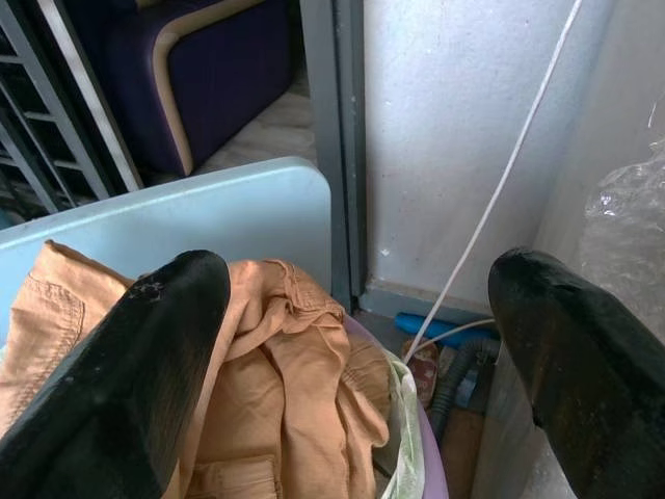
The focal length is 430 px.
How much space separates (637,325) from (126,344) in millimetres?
79

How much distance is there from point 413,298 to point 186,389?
842mm

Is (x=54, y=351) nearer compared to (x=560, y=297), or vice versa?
(x=560, y=297)

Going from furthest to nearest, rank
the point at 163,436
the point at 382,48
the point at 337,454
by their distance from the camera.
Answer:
the point at 382,48, the point at 337,454, the point at 163,436

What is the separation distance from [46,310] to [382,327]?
0.722 m

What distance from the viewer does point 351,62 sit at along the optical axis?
627 mm

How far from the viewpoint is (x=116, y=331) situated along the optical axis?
64 mm

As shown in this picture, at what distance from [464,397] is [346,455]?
0.666 m

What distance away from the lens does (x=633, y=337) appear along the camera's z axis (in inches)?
2.52

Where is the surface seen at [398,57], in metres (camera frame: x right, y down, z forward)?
(0.095, -0.293, 0.633)

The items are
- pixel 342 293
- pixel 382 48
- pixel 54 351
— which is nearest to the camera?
pixel 54 351

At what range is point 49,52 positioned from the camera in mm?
883

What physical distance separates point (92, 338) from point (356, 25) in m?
0.640

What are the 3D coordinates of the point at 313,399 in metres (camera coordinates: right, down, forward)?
(-0.012, 0.079, 0.219)

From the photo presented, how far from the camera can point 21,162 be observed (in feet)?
3.384

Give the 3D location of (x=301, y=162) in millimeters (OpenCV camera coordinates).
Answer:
(-30, -76, 365)

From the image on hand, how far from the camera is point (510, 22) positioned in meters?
0.549

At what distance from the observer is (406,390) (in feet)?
0.810

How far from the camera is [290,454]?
21.3 centimetres

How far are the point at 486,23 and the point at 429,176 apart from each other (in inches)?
10.13

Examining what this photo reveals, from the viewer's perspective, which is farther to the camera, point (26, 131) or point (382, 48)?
point (26, 131)

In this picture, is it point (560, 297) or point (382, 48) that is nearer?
point (560, 297)

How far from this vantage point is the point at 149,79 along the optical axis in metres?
1.091
